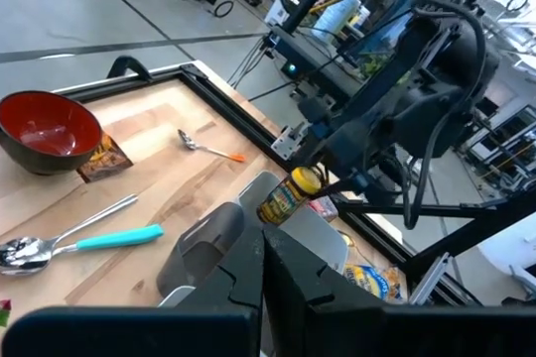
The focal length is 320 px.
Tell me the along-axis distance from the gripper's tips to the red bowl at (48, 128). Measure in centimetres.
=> 31.3 centimetres
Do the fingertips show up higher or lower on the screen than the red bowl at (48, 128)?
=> lower
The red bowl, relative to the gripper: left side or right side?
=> left
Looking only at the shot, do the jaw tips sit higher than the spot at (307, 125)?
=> no
